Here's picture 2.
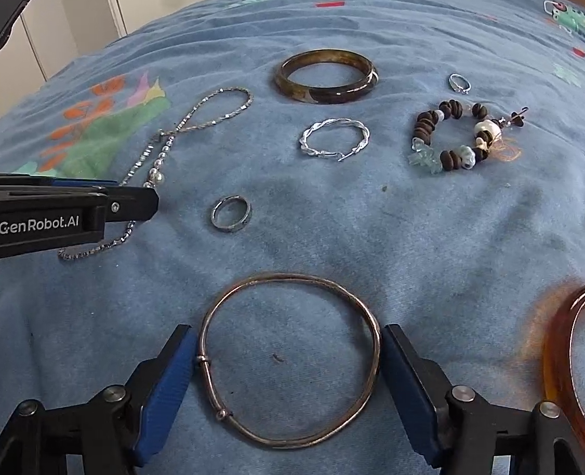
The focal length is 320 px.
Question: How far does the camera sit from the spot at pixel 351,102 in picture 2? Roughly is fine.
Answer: 0.19 metres

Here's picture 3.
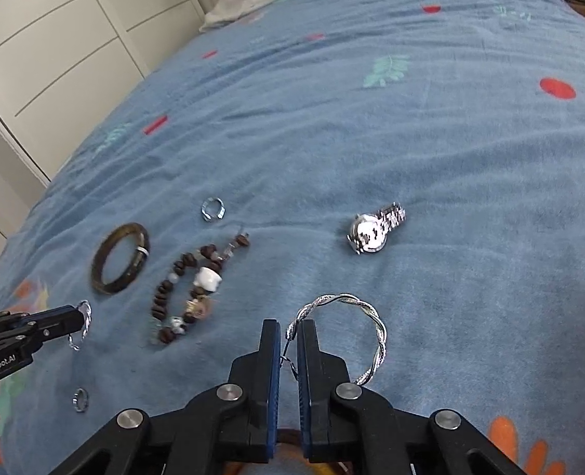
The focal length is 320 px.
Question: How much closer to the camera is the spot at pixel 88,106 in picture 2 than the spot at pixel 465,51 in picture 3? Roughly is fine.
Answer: 0.05 metres

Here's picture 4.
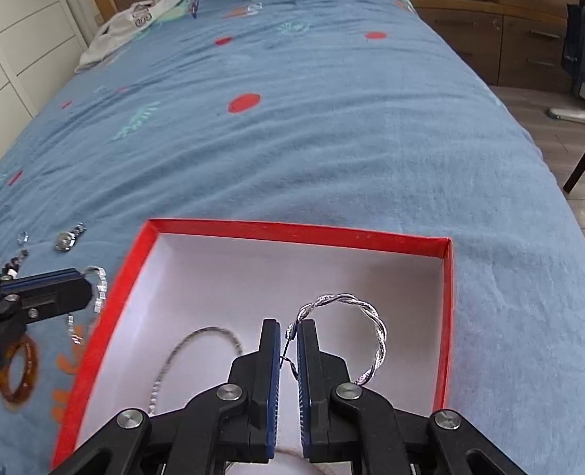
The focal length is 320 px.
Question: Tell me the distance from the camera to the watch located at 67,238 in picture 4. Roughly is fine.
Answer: 0.30 metres

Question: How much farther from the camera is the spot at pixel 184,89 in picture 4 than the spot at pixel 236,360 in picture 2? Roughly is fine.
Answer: 0.38 metres

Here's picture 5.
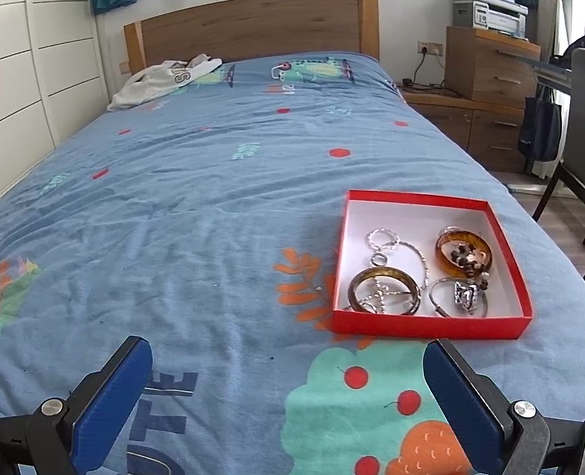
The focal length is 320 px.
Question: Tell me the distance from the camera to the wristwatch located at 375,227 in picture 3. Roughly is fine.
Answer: 0.19 metres

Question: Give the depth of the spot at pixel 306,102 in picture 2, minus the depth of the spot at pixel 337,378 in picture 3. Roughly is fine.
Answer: 0.11 metres

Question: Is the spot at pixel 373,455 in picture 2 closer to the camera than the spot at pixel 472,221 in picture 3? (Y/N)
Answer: Y

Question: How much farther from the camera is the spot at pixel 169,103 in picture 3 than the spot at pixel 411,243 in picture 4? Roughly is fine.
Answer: 0.35 metres

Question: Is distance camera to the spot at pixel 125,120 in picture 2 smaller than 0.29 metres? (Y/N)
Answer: Y

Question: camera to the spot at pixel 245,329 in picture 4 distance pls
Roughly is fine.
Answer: 0.19 metres

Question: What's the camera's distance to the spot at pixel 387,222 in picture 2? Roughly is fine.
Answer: 0.13 metres

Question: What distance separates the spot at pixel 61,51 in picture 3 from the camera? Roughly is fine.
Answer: 0.88 metres

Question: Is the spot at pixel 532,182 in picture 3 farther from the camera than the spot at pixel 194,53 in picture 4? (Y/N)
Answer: N

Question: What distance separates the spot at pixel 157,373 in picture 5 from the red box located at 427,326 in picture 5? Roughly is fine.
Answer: 0.26 metres

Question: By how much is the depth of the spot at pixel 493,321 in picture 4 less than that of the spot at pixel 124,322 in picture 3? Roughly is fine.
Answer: 0.07 metres

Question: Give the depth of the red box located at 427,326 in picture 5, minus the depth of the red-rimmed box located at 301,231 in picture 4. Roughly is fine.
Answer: 0.08 metres

